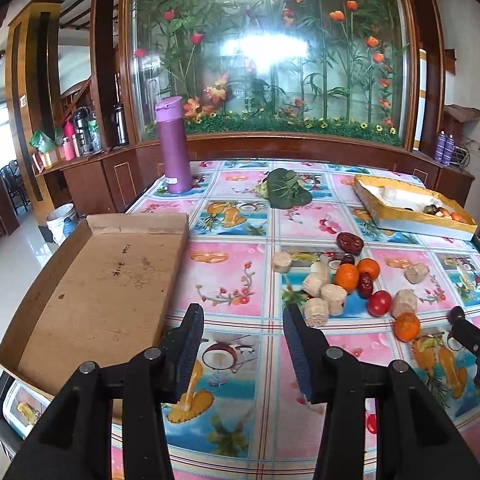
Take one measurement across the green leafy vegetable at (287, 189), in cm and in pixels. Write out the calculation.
Actual span ≈ 7.8 cm
Opposite edges: (282, 168), (292, 207)
Span in pixels = √((292 - 282)² + (207 - 168)²) = 40 px
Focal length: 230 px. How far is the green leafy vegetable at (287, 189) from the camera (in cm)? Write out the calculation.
Depth = focal length · actual span / span in pixels = 230 · 7.8 / 40 = 44.9 cm
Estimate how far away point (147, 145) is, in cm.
124.1
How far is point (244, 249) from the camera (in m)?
0.33
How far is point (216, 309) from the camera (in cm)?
24.9
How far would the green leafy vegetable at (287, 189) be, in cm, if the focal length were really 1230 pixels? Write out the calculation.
Depth = focal length · actual span / span in pixels = 1230 · 7.8 / 40 = 239.8 cm
